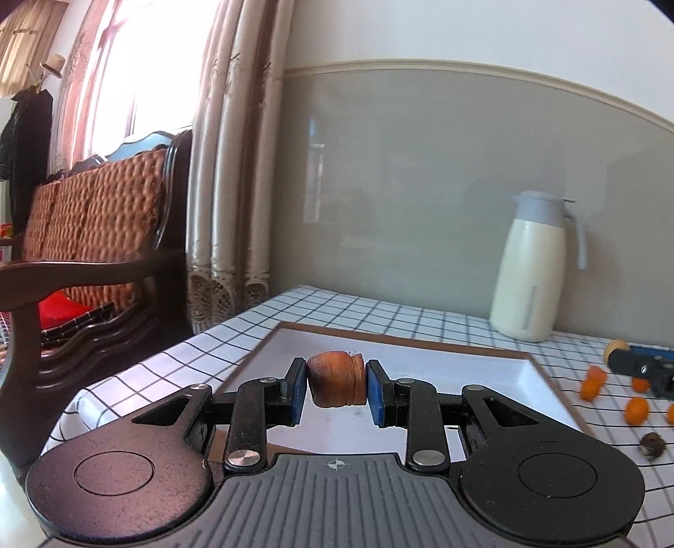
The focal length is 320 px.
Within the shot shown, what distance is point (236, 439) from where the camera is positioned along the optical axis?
68 mm

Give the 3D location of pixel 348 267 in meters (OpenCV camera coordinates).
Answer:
(0.026, -0.058, 0.742)

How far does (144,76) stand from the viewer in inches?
39.68

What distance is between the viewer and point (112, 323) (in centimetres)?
63.0

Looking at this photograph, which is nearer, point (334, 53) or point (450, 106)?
point (450, 106)

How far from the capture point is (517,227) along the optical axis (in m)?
0.511

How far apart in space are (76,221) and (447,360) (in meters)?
1.331

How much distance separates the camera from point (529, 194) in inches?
18.93

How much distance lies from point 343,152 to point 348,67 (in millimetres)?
235

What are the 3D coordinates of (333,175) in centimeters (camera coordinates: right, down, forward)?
(-0.8, -27.5, 71.0)

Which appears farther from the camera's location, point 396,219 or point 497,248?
point 396,219

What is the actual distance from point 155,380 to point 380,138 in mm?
644

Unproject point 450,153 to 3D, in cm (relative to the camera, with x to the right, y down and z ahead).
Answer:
(24.7, -30.0, 60.7)

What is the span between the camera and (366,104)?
64.5 centimetres

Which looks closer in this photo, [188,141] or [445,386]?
[445,386]

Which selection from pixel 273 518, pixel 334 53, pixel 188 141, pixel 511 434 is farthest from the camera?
pixel 188 141

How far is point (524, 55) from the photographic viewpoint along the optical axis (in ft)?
1.580

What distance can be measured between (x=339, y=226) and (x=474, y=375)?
1.556 feet

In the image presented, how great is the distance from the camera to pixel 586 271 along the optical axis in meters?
0.543

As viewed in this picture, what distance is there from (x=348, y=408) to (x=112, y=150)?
4.268 feet

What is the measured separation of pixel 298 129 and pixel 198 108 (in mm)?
266

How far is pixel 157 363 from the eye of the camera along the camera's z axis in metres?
0.345

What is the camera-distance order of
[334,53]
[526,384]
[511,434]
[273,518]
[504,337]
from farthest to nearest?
[334,53] > [504,337] > [526,384] > [511,434] > [273,518]
